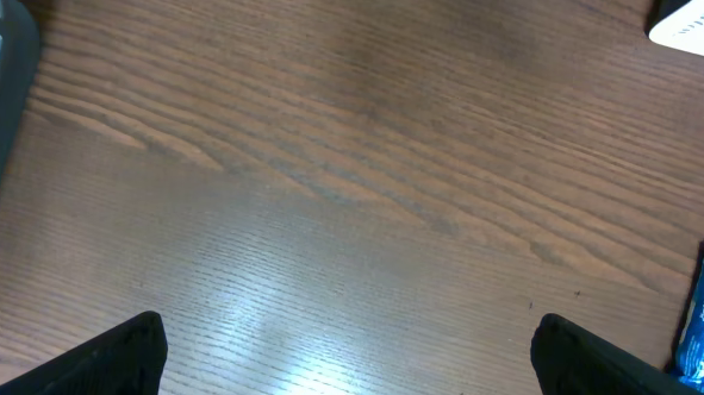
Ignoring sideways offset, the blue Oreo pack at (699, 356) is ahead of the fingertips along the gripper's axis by 138 millimetres.
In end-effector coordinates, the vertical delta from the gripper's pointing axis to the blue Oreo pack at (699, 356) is 162 millimetres down.
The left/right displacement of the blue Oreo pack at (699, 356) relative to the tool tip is 266 millimetres to the right.
